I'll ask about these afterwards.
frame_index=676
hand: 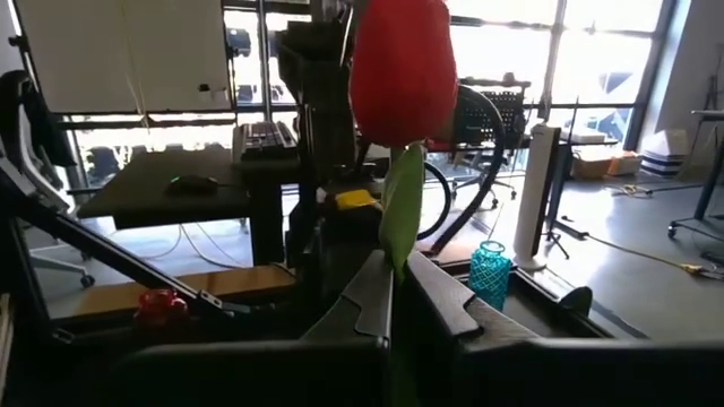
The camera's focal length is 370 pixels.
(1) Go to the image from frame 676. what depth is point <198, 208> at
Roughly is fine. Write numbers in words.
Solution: Eighty-four centimetres.
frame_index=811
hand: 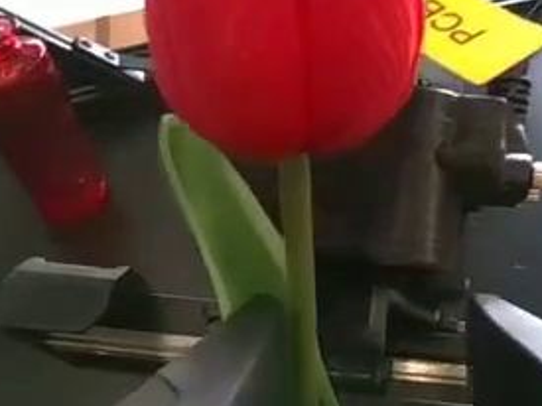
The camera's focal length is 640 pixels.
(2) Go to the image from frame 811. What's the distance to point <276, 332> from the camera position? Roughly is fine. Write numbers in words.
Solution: Nine centimetres.
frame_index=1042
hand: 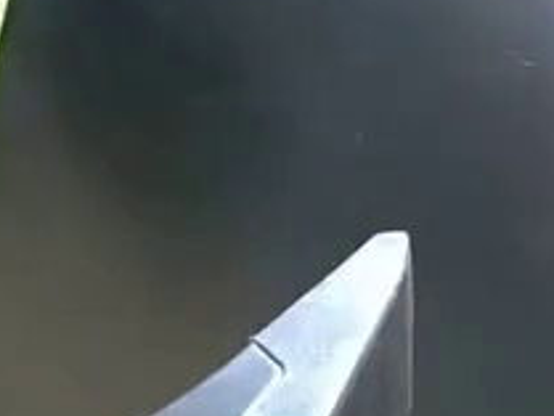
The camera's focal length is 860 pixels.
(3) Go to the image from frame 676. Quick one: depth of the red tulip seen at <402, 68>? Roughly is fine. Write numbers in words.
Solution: Ten centimetres.
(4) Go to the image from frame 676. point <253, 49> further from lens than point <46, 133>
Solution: Yes.
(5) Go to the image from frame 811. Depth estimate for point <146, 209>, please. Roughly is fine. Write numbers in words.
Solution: Forty-five centimetres.
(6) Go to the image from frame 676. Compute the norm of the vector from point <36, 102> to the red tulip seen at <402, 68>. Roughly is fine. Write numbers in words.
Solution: Two hundred sixty centimetres.
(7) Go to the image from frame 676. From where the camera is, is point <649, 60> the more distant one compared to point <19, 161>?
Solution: Yes.
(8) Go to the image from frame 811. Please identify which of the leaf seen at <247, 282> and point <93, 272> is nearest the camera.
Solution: The leaf seen at <247, 282>.
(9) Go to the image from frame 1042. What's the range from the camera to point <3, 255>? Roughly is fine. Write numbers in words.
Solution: Twenty-one centimetres.
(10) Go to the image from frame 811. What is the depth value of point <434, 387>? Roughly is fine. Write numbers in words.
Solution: Fourteen centimetres.
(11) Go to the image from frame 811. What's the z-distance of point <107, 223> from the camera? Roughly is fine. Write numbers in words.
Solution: Forty-four centimetres.
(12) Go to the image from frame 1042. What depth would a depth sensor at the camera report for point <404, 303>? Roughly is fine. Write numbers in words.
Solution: Nine centimetres.
